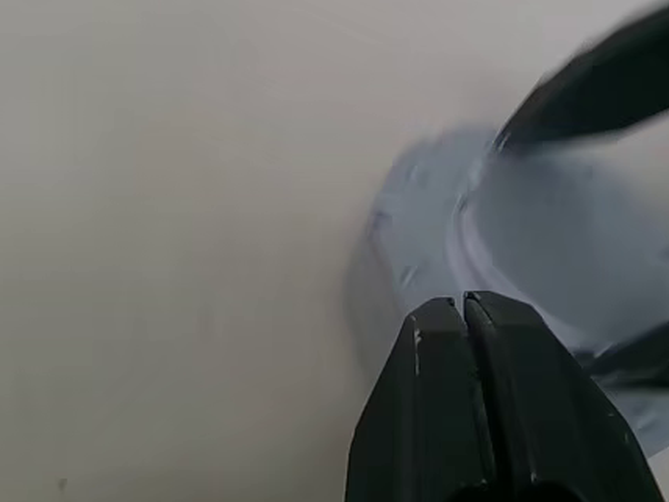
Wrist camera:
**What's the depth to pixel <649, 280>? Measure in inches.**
5.7 in

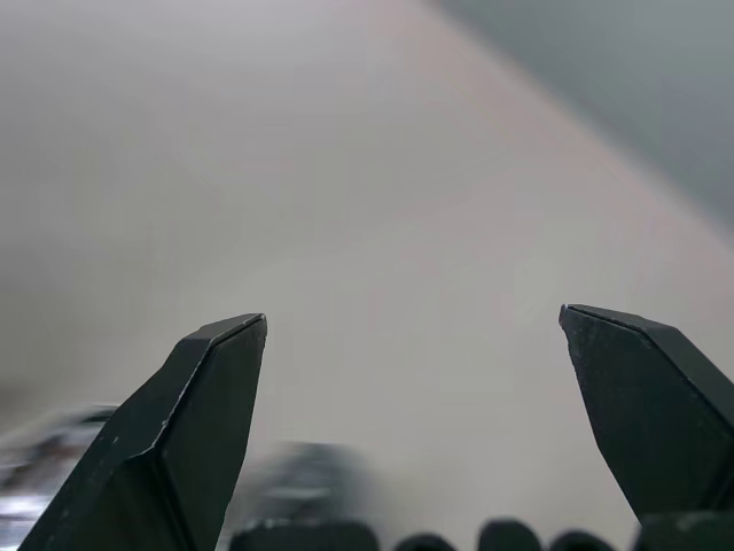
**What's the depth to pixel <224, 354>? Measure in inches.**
3.1 in

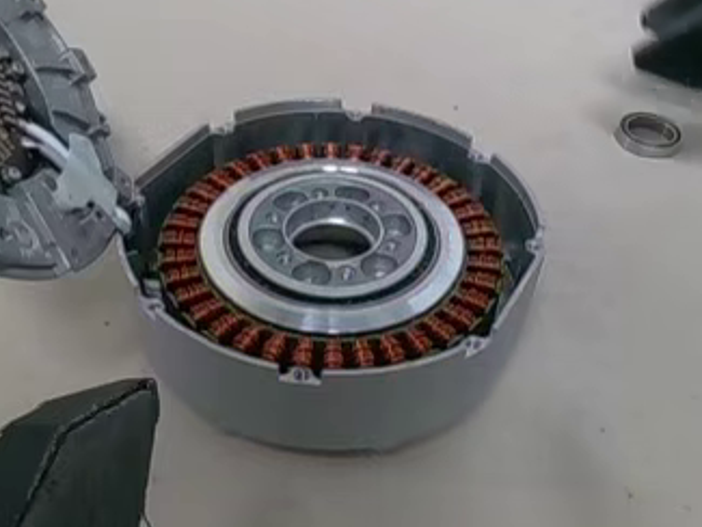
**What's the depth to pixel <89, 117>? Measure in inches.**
7.0 in

